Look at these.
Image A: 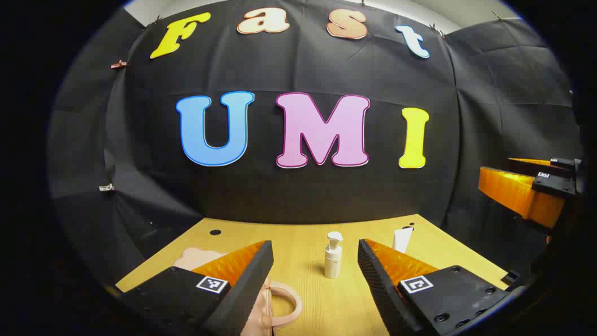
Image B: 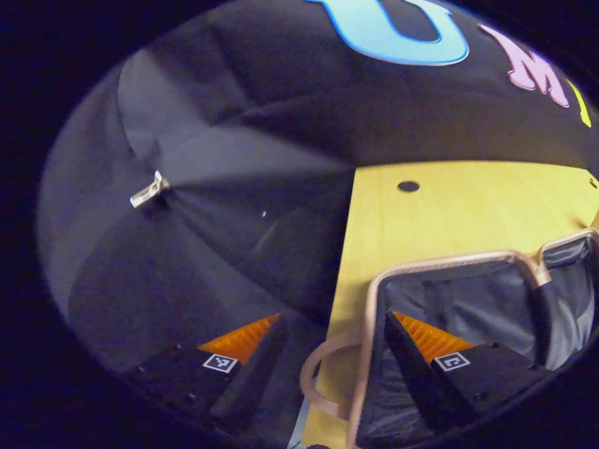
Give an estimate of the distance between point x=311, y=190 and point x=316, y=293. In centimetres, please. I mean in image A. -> Approx. 45.5 cm.
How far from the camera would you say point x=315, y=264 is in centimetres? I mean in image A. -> Approx. 52.8 cm.
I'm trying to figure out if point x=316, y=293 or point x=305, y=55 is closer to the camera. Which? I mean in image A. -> Point x=316, y=293.
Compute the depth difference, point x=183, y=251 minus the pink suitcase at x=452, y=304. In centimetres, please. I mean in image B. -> Approx. 21.6 cm.
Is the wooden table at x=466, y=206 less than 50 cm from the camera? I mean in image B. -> Yes.
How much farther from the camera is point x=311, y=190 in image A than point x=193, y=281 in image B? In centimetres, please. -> 37.0 cm.
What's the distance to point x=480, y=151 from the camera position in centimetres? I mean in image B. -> Approx. 34.6 cm.
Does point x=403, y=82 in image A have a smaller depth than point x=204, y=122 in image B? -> No.
